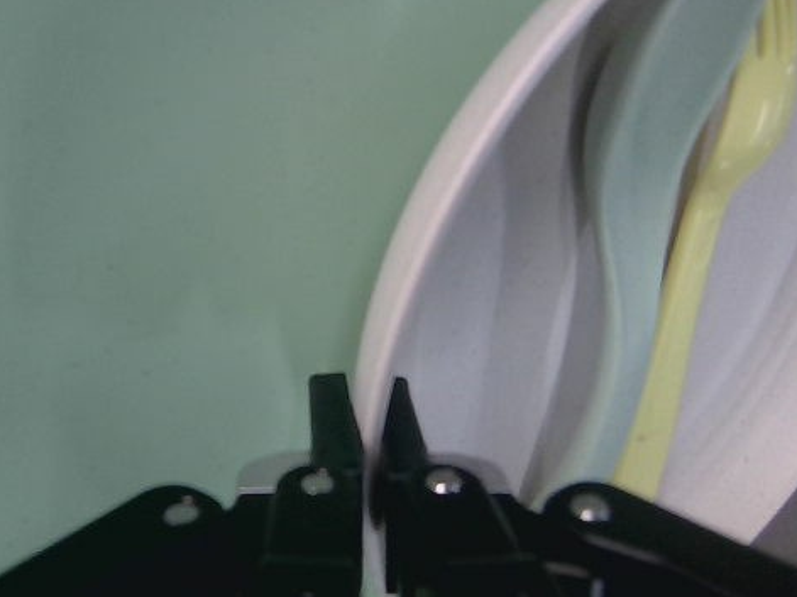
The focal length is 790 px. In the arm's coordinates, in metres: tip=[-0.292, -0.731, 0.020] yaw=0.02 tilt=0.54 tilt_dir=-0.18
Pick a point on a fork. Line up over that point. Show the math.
Fork: at (696, 256)
Where the gripper would land: (306, 380)
Gap right in the picture ≈ 0.116 m
Gap up in the picture ≈ 0.012 m
Picture right, in the arm's axes = (cos(yaw), sin(yaw)) = (cos(0.02), sin(0.02)) = (1.000, 0.020)
Picture up, in the arm's axes = (-sin(yaw), cos(yaw)) = (-0.020, 1.000)
Move = gap right × picture right + gap up × picture up = 0.116 × (1.000, 0.020) + 0.012 × (-0.020, 1.000) = (0.116, 0.014) m
Goal = tip + move = (-0.292, -0.731) + (0.116, 0.014) = (-0.176, -0.717) m
Distance to move = √(0.116² + 0.014²) = 0.117 m
Already lined up (within 0.02 m)? 0.117 ≥ 0.02, so no
